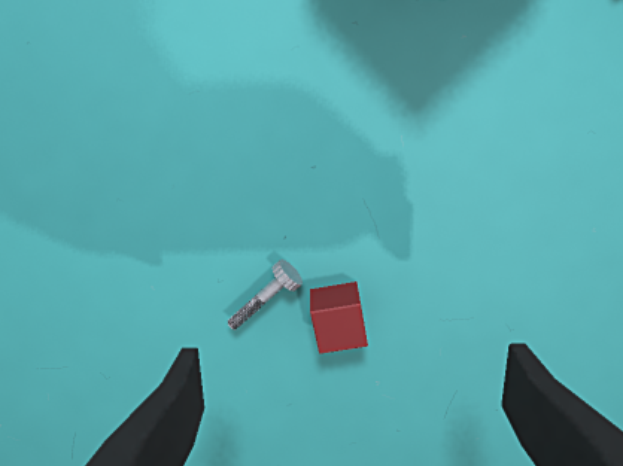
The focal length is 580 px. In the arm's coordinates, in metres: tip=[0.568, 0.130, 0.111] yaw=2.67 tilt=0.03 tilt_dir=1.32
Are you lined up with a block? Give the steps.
Block: pixel (337, 317)
Where the gripper would land: (339, 268)
Gap right in the picture ≈ -0.002 m
Gap up in the picture ≈ -0.012 m
Picture right, in the arm's axes = (cos(yaw), sin(yaw)) = (cos(2.67), sin(2.67)) = (-0.891, 0.454)
Picture up, in the arm's axes = (-sin(yaw), cos(yaw)) = (-0.454, -0.891)
Move = gap right * picture right + gap up * picture up = -0.002 * (-0.891, 0.454) + (-0.012) * (-0.454, -0.891) = (0.007, 0.010) m
Target = tip + move = (0.568, 0.130) + (0.007, 0.010) = (0.575, 0.140) m
Length of the move = sqrt(0.007^2 + 0.010^2) = 0.012 m
Lined up (within 0.02 m)? 0.012 < 0.02, so yes
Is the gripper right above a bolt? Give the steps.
Bolt: pixel (266, 294)
Where the gripper would land: (339, 268)
Gap right in the picture ≈ -0.033 m
Gap up in the picture ≈ -0.007 m
Picture right, in the arm's axes = (cos(yaw), sin(yaw)) = (cos(2.67), sin(2.67)) = (-0.891, 0.454)
Picture up, in the arm's axes = (-sin(yaw), cos(yaw)) = (-0.454, -0.891)
Move = gap right * picture right + gap up * picture up = -0.033 * (-0.891, 0.454) + (-0.007) * (-0.454, -0.891) = (0.033, -0.009) m
Target = tip + move = (0.568, 0.130) + (0.033, -0.009) = (0.601, 0.121) m
Length of the move = sqrt(0.033^2 + (-0.009)^2) = 0.034 m
Lined up (within 0.02 m)? 0.034 >= 0.02, so no
